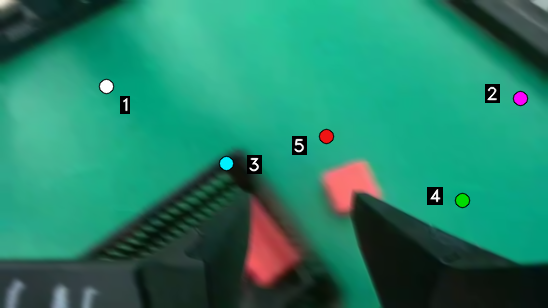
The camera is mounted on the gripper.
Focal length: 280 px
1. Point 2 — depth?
around 0.217 m
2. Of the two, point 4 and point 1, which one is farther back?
point 1
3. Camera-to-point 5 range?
around 0.229 m
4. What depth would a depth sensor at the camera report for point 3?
around 0.176 m
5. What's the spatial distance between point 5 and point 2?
around 0.156 m
